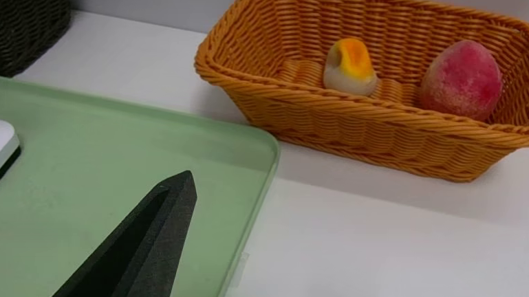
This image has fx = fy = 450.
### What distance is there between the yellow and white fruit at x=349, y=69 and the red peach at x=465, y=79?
10.9 centimetres

